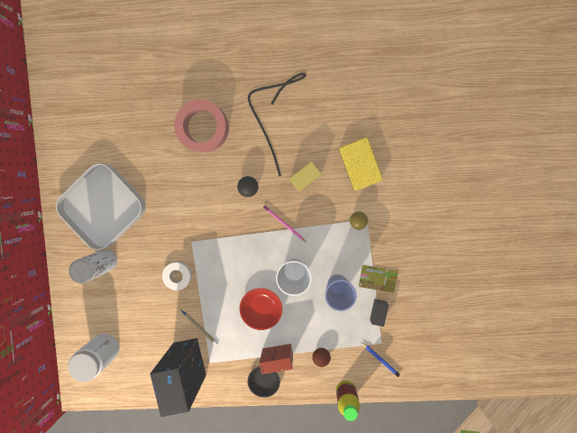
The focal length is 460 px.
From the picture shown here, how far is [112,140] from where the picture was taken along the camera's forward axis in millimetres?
1084

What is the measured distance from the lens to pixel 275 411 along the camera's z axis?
210.3 cm

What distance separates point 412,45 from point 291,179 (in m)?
0.41

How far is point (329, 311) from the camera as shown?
43.50 inches

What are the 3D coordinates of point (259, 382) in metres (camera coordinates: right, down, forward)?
(-0.072, 0.407, 1.128)

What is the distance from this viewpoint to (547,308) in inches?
42.87

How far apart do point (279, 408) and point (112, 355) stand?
1212 mm

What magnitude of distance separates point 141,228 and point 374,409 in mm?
1494

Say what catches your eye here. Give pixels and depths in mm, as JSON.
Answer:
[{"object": "box", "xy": [305, 176], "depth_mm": 1028}, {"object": "ball", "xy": [321, 357], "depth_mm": 1073}, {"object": "bowl", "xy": [261, 308], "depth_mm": 1106}]

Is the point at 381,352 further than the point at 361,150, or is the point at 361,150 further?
the point at 381,352

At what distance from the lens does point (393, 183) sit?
107.2 centimetres

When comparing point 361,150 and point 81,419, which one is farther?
point 81,419

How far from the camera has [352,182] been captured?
1.05m

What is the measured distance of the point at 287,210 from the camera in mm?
1087

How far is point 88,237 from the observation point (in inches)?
43.58

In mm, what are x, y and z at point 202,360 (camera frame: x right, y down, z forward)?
(-212, 354, 1128)

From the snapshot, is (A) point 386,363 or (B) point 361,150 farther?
(A) point 386,363

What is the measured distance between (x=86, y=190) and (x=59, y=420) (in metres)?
1.57
